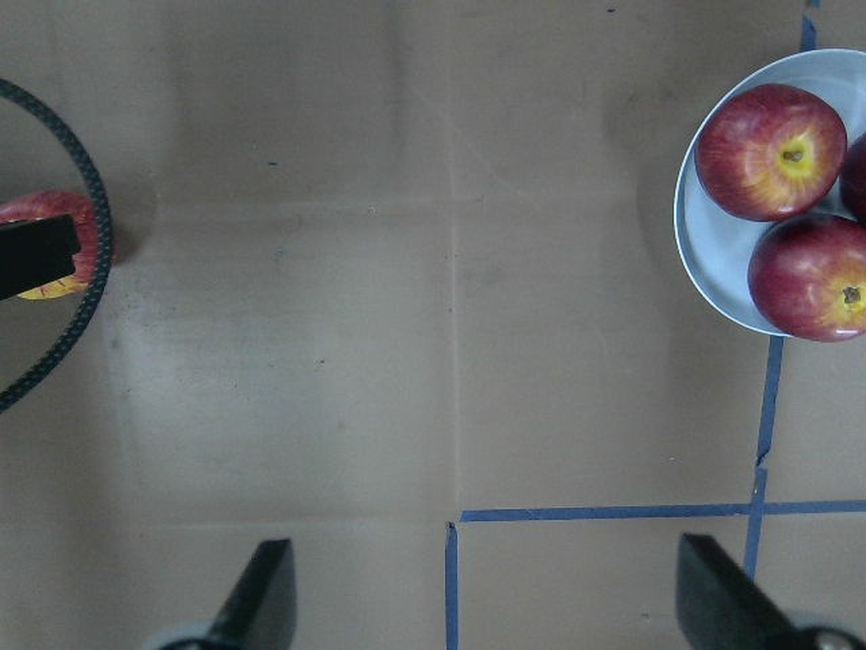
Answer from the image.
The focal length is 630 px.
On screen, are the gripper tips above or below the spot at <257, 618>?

above

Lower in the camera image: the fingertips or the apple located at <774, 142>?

the fingertips

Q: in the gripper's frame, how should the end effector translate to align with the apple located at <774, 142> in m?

right 0.176 metres; up 0.140 metres

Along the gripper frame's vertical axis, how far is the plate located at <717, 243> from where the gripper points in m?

up 0.087 metres

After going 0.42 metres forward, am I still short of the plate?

nope

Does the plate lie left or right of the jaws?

right

